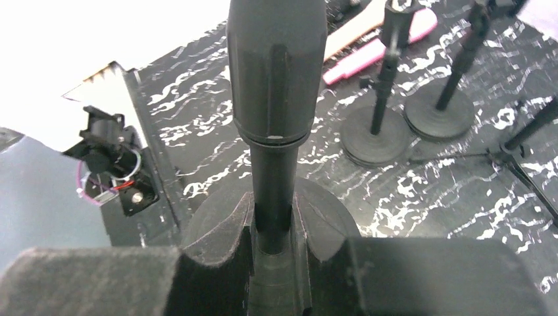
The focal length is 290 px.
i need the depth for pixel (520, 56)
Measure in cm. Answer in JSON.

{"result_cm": 49.7}

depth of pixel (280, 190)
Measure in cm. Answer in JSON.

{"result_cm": 10.9}

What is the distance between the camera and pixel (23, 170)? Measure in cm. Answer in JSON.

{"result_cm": 62.5}

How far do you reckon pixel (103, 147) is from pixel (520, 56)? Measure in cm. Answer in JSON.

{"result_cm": 72.3}

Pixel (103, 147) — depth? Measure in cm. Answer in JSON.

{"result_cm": 45.0}

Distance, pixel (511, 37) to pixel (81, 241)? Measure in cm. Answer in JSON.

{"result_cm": 87.2}

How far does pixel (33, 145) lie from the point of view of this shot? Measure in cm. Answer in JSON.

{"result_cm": 65.2}

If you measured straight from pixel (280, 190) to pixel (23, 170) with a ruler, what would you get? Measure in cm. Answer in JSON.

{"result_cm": 76.7}

